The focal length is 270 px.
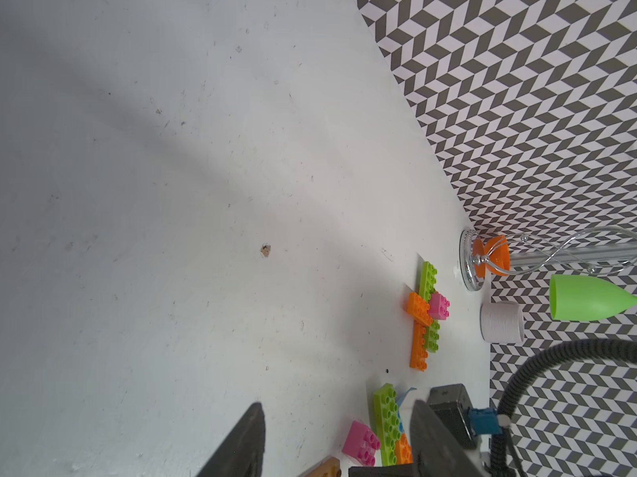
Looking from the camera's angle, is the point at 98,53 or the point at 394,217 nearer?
the point at 98,53

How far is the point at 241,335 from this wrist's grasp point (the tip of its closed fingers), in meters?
0.136

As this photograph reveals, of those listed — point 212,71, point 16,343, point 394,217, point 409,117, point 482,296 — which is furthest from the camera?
point 482,296

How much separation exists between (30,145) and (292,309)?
19.9 cm

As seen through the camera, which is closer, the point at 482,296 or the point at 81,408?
the point at 81,408

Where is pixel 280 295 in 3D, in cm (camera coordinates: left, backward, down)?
(3.4, -24.5, 5.1)

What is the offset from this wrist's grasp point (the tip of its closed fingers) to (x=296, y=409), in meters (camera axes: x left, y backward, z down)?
(0.021, -0.148, 0.094)

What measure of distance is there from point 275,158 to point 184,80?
91 mm

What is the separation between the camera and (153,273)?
6.88 inches

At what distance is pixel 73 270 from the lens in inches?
5.80

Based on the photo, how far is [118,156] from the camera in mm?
171

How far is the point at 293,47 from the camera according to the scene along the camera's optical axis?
0.306 metres

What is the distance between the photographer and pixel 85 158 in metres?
0.159

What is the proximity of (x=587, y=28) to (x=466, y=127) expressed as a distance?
0.617 feet

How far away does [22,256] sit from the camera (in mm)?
135

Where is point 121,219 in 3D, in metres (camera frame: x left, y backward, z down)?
(0.121, -0.167, -0.010)

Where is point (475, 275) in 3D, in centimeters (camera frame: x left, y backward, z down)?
(-37.8, -63.6, 8.5)

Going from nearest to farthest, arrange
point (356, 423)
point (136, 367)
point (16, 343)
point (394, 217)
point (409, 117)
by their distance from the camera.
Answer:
point (16, 343), point (136, 367), point (356, 423), point (394, 217), point (409, 117)

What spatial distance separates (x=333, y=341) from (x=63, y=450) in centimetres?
21.4

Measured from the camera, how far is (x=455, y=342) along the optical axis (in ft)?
1.788

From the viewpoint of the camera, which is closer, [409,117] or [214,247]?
[214,247]

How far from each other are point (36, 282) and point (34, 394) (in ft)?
0.171

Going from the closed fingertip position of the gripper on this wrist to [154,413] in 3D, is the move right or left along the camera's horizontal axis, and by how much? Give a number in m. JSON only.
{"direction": "left", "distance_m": 0.105}

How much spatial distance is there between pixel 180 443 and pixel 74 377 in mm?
76

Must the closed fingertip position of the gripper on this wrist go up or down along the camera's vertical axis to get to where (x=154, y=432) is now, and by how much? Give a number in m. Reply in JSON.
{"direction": "down", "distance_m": 0.059}

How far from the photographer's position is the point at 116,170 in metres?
0.169

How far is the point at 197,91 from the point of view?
0.705 ft
